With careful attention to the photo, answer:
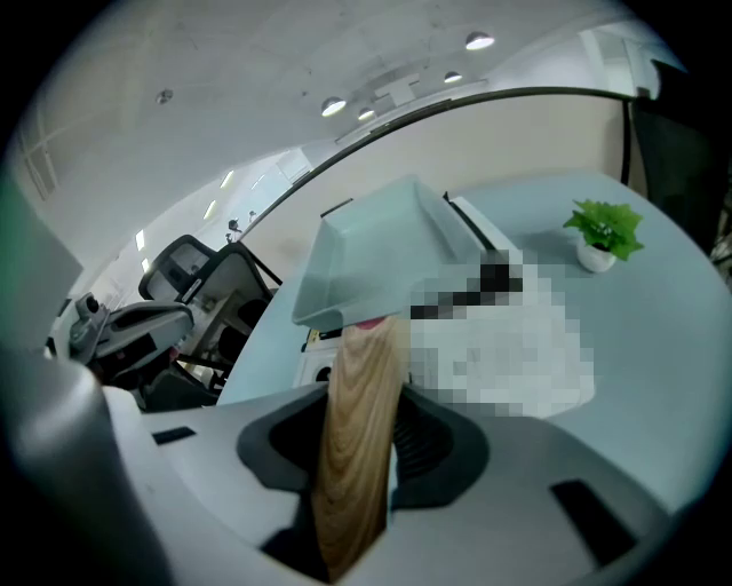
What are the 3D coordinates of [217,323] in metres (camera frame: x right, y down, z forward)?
(-0.599, 0.115, 0.558)

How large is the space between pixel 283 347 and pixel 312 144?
626.7 cm

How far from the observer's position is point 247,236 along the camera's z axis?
81.7 centimetres

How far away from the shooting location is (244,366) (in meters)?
0.39

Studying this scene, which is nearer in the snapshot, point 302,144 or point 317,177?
point 317,177

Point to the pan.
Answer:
(367, 258)

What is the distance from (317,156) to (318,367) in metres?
6.34

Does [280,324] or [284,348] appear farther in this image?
[280,324]

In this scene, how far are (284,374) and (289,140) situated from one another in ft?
16.31

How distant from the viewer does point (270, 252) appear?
0.88 meters

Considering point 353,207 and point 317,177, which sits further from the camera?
point 317,177

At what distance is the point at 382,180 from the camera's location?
0.51 meters

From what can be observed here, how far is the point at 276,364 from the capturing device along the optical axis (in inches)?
13.03

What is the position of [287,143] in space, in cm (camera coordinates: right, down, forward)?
(-185.1, -348.9, 302.3)

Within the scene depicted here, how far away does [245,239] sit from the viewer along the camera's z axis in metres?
0.84

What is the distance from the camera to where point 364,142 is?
16.91 inches

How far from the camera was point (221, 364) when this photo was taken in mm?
583

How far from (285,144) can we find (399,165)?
4.36m
